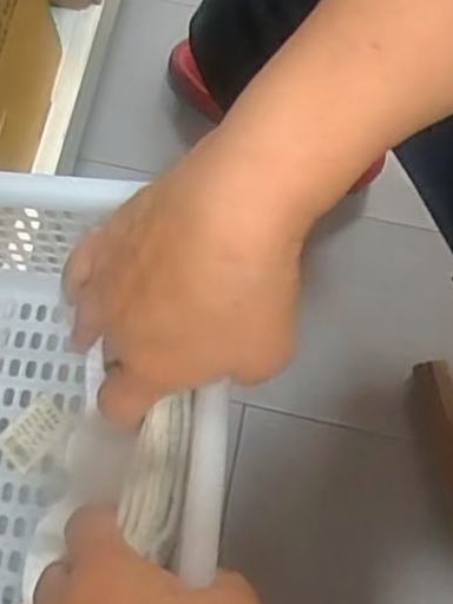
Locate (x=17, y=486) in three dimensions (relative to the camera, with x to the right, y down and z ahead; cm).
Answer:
(-11.0, 9.3, 43.3)

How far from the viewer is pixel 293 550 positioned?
748 millimetres

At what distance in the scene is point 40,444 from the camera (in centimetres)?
43.4

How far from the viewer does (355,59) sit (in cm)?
28.3

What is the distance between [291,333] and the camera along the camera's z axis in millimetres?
321

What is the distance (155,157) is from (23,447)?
1.651 ft

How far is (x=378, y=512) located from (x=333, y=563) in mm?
58

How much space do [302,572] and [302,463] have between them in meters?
0.089

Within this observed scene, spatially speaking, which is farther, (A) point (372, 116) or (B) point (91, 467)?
(B) point (91, 467)

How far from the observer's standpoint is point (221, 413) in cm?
34.7

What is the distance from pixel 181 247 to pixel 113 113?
1.937 ft

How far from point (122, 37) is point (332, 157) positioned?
60.0 centimetres

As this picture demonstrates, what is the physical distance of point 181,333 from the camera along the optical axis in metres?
0.314

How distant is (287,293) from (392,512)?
1.627 ft

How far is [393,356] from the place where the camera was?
769mm

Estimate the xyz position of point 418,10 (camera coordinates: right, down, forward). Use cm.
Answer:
(7.1, -10.7, 27.6)

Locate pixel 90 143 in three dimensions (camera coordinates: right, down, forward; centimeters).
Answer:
(-15.2, -17.6, 85.4)

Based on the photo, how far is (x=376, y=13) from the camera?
11.03 inches

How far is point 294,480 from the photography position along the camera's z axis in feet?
2.479
